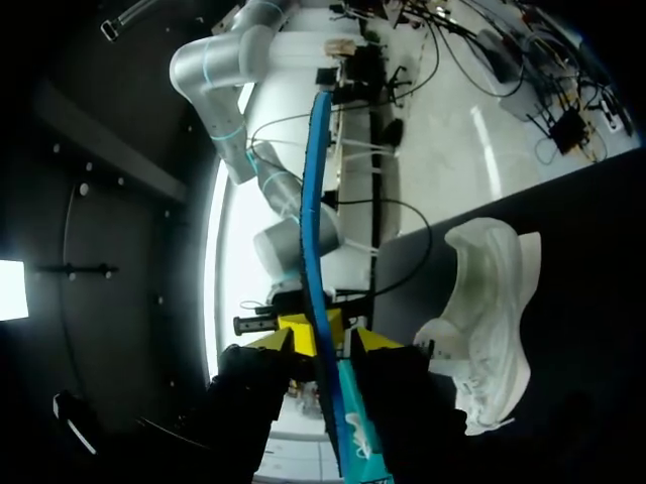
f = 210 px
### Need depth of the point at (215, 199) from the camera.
2.7 meters

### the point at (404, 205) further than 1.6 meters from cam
yes

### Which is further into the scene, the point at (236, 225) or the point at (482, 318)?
the point at (236, 225)

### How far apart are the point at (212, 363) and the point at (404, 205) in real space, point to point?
3.4 meters

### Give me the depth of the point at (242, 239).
3.1 meters

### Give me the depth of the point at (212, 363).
2.5 meters

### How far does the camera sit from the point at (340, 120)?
2.8 meters

